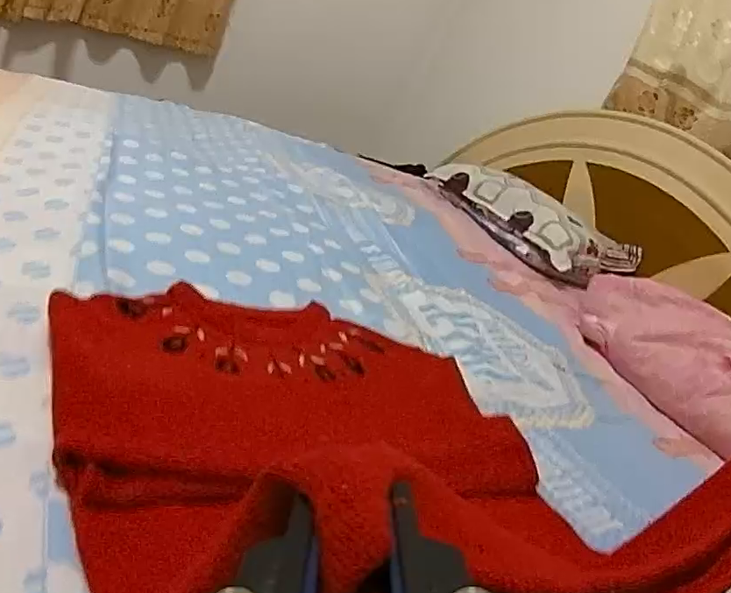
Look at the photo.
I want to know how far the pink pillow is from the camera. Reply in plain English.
The camera is 82.2 cm from the pink pillow.
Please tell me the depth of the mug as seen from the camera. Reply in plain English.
I can't answer that: there isn't a mug in the photo.
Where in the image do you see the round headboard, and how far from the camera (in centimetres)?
x=677, y=177, 129.8 cm
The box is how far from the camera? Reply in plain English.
I can't spot any box.
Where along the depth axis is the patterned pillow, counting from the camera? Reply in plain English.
Roughly 131.7 cm.
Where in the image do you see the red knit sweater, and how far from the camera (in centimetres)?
x=229, y=413, 36.9 cm
